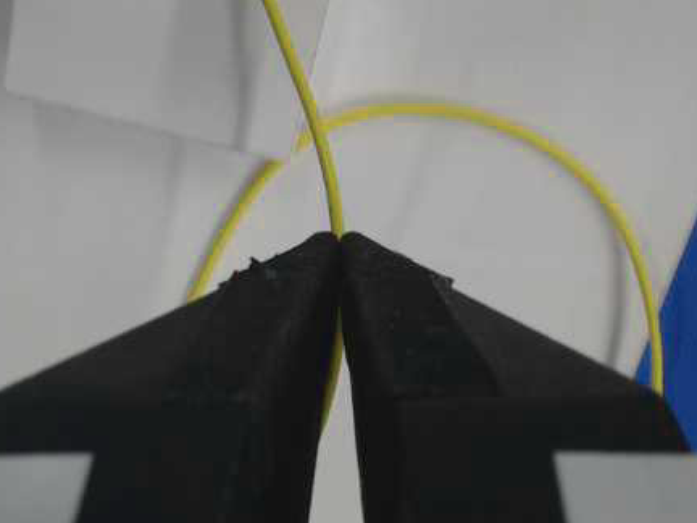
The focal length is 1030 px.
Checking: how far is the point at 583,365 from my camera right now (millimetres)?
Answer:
89 mm
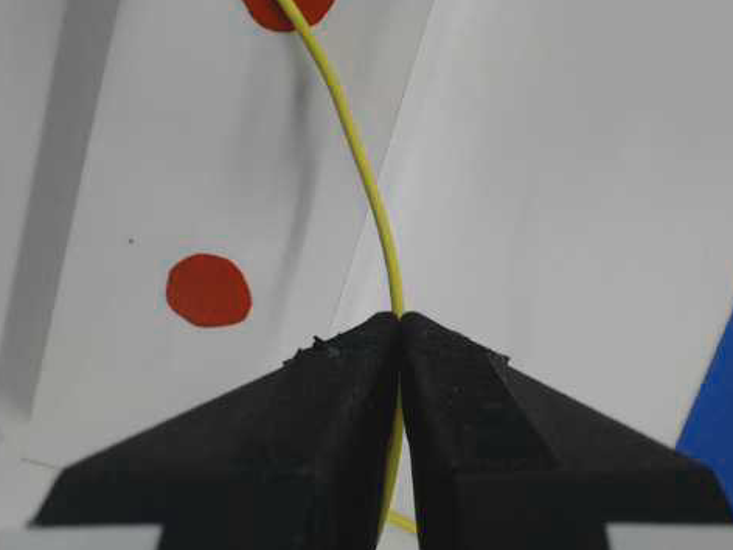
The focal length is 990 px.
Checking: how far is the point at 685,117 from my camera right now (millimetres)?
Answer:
208 mm
